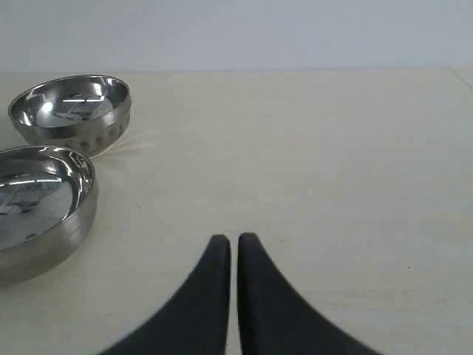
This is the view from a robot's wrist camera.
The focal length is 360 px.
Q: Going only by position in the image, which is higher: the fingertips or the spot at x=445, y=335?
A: the fingertips
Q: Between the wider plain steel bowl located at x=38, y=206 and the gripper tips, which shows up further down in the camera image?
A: the gripper tips
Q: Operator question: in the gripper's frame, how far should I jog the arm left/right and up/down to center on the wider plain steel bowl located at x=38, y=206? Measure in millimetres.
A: 182 mm left / 86 mm down
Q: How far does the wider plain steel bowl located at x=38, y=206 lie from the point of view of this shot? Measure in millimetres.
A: about 343 mm
